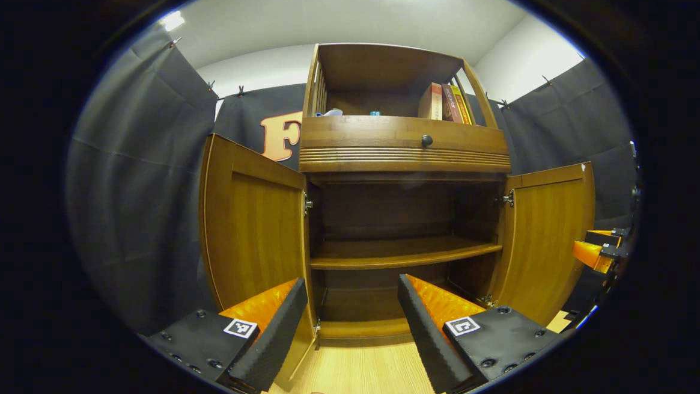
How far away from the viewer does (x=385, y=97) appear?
0.899 m

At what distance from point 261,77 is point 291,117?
0.661m

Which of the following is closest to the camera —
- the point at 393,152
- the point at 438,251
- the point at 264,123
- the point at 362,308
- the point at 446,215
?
the point at 393,152

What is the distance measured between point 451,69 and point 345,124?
693mm

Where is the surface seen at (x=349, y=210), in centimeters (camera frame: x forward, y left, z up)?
(83.9, 0.3, -6.9)

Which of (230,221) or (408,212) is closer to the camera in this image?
(230,221)

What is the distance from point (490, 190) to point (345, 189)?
23.00 inches

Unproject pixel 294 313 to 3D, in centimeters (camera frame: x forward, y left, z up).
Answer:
(10.6, 3.8, -9.1)

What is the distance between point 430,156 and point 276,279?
1.418ft

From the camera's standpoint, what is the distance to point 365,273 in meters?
0.830

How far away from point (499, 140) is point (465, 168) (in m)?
0.185

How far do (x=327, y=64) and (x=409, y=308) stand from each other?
0.952 m

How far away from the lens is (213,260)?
13.4cm

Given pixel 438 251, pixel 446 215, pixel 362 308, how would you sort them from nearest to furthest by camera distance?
pixel 438 251 < pixel 362 308 < pixel 446 215

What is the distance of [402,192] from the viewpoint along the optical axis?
84.2 centimetres

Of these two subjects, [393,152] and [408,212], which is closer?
[393,152]

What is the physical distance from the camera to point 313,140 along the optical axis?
0.419 m

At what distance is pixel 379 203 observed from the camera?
842 millimetres

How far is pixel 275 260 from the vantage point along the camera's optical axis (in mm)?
281

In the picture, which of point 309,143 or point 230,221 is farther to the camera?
point 309,143

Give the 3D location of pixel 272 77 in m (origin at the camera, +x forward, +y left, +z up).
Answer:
(1.129, 0.603, 1.049)

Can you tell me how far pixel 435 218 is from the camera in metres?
0.825

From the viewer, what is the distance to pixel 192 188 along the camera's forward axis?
0.719 meters
